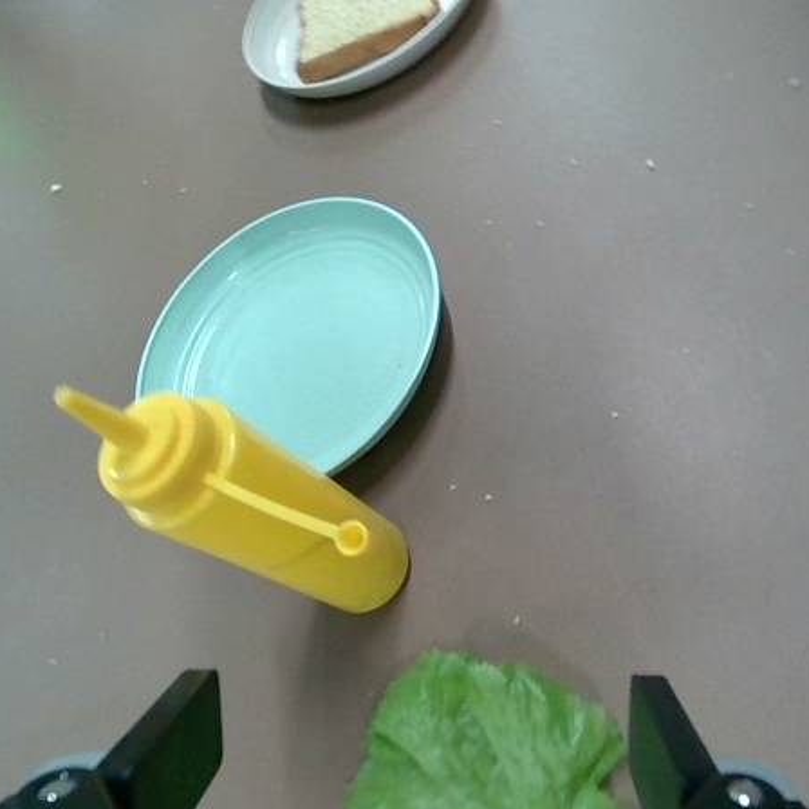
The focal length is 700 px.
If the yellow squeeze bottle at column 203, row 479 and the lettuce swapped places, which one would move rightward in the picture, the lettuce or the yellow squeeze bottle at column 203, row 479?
the yellow squeeze bottle
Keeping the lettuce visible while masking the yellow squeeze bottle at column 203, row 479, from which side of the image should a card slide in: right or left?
left
